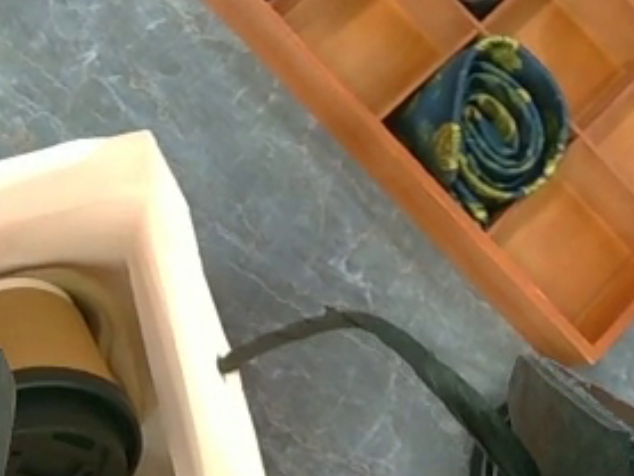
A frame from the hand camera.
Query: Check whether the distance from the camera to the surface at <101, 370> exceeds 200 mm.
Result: yep
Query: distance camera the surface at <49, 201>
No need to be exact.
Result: 241 mm
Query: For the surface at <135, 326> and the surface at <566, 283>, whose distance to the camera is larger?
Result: the surface at <566, 283>
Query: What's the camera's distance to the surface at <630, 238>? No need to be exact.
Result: 536 mm
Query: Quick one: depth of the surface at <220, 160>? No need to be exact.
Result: 502 mm
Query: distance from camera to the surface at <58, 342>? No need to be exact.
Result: 373 mm
